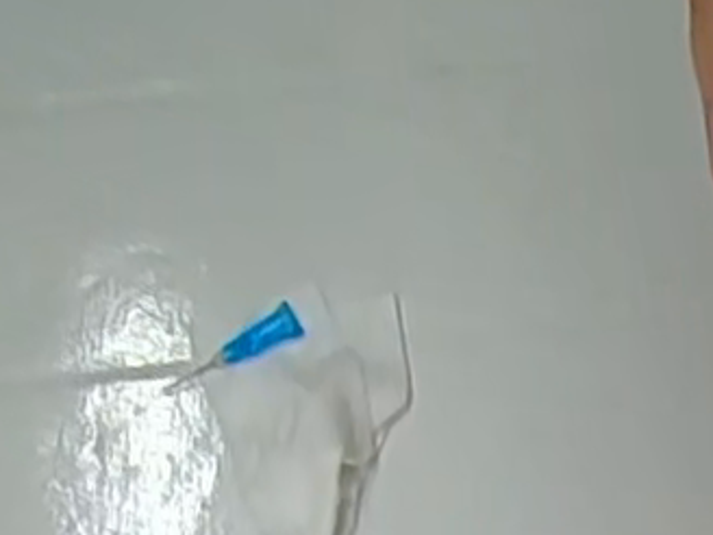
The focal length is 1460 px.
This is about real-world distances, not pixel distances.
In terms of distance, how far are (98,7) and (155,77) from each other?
0.022m

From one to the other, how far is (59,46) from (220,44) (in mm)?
43

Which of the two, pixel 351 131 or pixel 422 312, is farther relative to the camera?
pixel 351 131

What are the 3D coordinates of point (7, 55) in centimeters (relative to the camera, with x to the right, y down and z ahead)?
(-8.7, -5.3, 36.4)

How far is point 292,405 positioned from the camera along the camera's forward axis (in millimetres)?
281

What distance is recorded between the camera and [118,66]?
0.357 meters

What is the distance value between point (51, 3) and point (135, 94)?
3.1 centimetres

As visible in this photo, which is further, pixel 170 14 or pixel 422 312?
pixel 170 14

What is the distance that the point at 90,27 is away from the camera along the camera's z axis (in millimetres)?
356

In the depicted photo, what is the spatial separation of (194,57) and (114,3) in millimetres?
25

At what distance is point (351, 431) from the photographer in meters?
0.279

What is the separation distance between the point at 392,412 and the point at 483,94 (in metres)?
0.083

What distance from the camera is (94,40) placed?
357mm

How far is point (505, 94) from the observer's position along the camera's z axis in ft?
1.084

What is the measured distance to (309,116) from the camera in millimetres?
340

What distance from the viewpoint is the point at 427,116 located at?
0.330 meters

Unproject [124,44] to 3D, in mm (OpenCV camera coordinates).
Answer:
(-57, -55, 355)

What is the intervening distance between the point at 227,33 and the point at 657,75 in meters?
0.101

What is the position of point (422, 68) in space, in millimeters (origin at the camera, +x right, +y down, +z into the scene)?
(15, -46, 334)

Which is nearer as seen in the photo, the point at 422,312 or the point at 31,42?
the point at 422,312

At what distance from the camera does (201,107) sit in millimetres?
350
